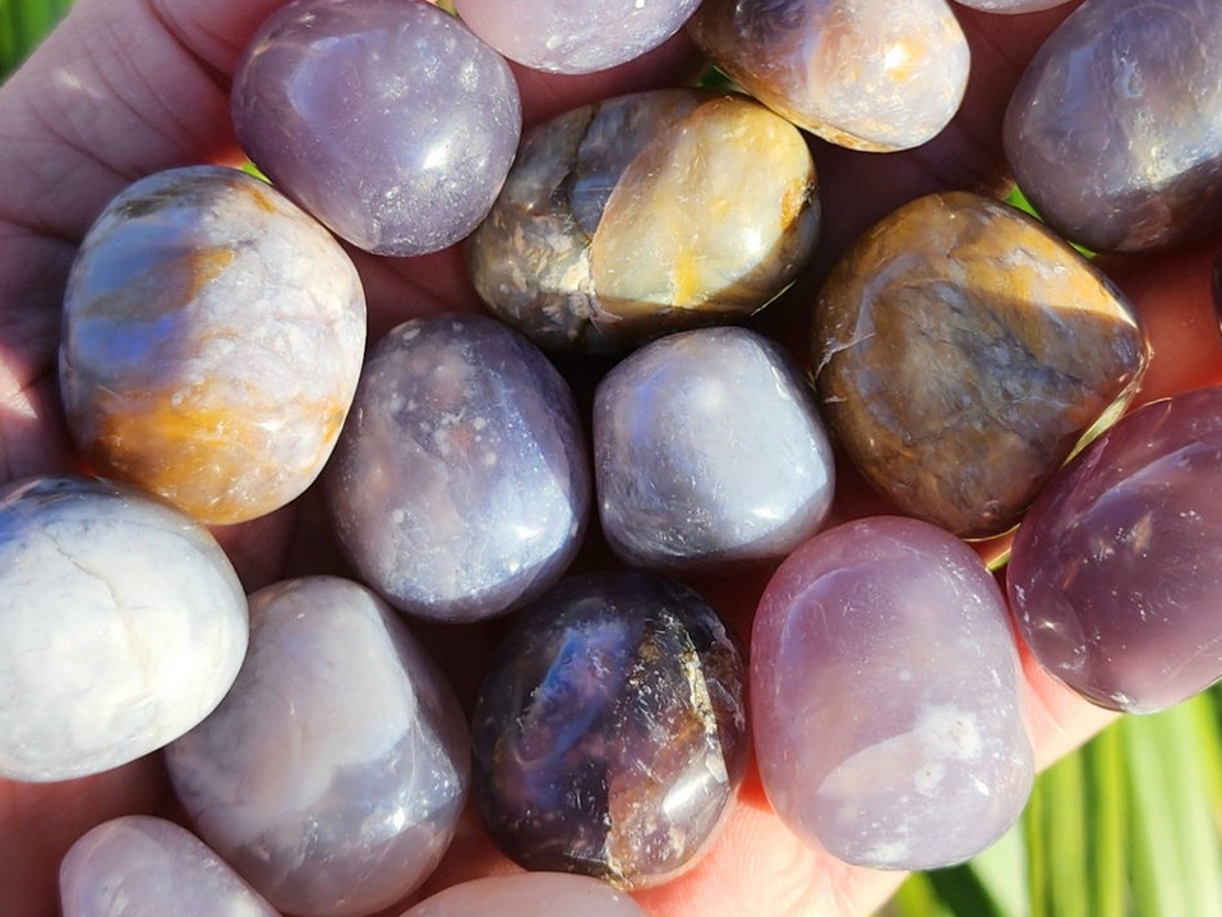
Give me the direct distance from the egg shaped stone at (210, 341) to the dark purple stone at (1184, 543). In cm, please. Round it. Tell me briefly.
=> ~7 centimetres
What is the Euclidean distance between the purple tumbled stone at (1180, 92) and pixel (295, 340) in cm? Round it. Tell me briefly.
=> Best guess: 7 centimetres.
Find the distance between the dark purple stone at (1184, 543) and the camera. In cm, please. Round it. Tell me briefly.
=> The depth is 17 centimetres.
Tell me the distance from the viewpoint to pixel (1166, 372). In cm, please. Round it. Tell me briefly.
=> 19 centimetres from the camera.
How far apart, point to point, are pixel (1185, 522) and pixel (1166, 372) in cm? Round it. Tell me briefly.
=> Somewhere around 3 centimetres.
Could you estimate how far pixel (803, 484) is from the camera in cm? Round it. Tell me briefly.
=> That's 18 centimetres.
